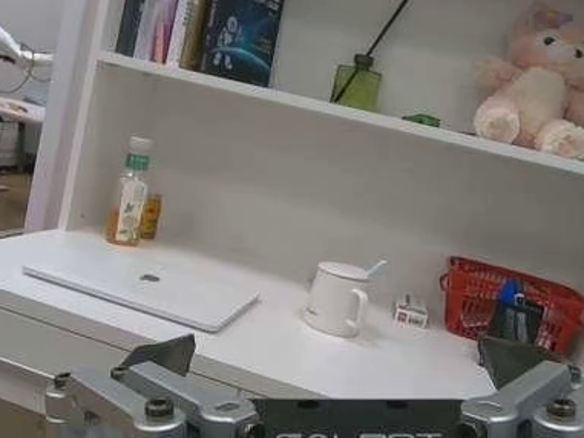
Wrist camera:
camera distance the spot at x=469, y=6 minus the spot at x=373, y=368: 34 centimetres
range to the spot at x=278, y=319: 93 centimetres
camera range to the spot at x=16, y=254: 94 centimetres
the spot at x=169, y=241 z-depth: 126 centimetres
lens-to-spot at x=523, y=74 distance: 107 centimetres
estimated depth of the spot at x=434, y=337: 102 centimetres
